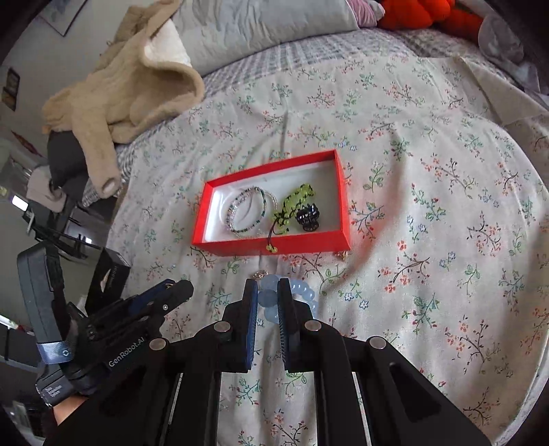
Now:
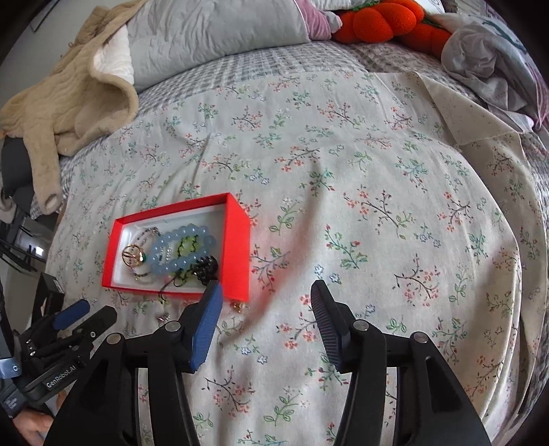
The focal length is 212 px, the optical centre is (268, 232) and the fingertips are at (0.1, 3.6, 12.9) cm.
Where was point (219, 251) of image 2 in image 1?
[328, 201]
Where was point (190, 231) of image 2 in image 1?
[297, 185]
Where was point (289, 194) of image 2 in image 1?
[376, 158]
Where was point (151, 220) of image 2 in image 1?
[249, 179]
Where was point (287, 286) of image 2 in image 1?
[385, 233]
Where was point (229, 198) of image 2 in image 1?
[336, 155]
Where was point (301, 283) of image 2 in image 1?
[397, 231]
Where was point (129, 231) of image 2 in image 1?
[220, 193]
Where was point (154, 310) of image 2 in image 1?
[247, 268]
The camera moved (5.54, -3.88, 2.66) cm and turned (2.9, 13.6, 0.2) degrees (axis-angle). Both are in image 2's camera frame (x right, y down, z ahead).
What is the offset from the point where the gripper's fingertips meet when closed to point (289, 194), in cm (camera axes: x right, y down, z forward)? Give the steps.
Same point in image 1: (376, 158)
Lens distortion: too large to triangulate
Estimated depth ≈ 24.3 cm
Right of the camera = (x - centre x) * depth / focal length = (289 - 268) * 24.3 / 212 = 2.4 cm
Down from the camera = (y - centre y) * depth / focal length = (194 - 232) * 24.3 / 212 = -4.4 cm
From the fingertips = (right, down, depth) - fingertips = (2.4, -4.4, 24.3) - (0.1, 3.6, 12.9) = (2.3, -8.0, 11.4) cm
Between the fingers? no
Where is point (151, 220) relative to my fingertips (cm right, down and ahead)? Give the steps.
Same point in image 1: (249, 179)
Lens distortion: too large to triangulate
Estimated depth ≈ 22.7 cm
Right of the camera ≈ -14.1 cm
Down from the camera ≈ -1.4 cm
From the fingertips = (right, down, depth) - fingertips = (-14.1, -1.4, 22.7) - (0.1, 3.6, 12.9) = (-14.2, -5.0, 9.8) cm
Between the fingers? no
